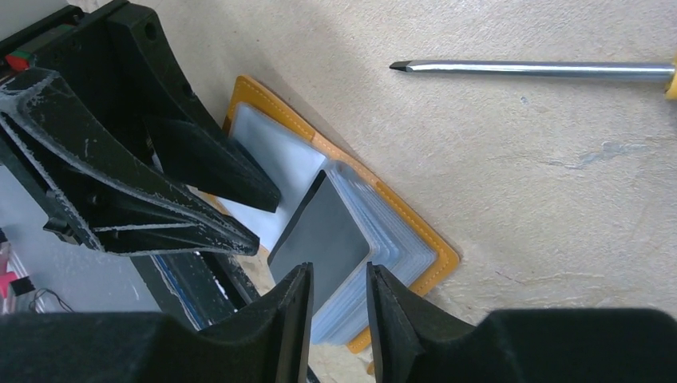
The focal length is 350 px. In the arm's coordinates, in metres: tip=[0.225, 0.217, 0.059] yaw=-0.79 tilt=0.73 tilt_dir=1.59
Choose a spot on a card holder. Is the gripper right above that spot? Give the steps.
Card holder: at (362, 187)
Going straight down, the gripper lands at: (361, 241)
Offset right in the image: about -0.014 m
Offset up in the image: about 0.018 m
Image right, in the arm's axes = (cos(yaw), sin(yaw)) = (cos(-0.79), sin(-0.79)) = (0.704, -0.710)
Image up, in the arm's axes = (-sin(yaw), cos(yaw)) = (0.710, 0.704)
Move = offset right * image right + offset up * image up = -0.014 * (0.704, -0.710) + 0.018 * (0.710, 0.704) = (0.003, 0.023) m
Target = tip + move = (0.225, 0.217) + (0.003, 0.023) = (0.228, 0.240) m
Distance to move = sqrt(0.003^2 + 0.023^2) = 0.023 m
Lined up (within 0.02 m)? 0.023 >= 0.02, so no
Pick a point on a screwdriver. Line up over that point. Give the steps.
Screwdriver: at (650, 72)
Going straight down, the gripper lands at: (361, 241)
Offset right in the image: about 0.091 m
Offset up in the image: about 0.075 m
Image right, in the arm's axes = (cos(yaw), sin(yaw)) = (cos(-0.79), sin(-0.79)) = (0.704, -0.710)
Image up, in the arm's axes = (-sin(yaw), cos(yaw)) = (0.710, 0.704)
Move = offset right * image right + offset up * image up = 0.091 * (0.704, -0.710) + 0.075 * (0.710, 0.704) = (0.117, -0.012) m
Target = tip + move = (0.225, 0.217) + (0.117, -0.012) = (0.342, 0.205) m
Distance to move = sqrt(0.117^2 + (-0.012)^2) = 0.118 m
Already lined up (within 0.02 m)? 0.118 >= 0.02, so no
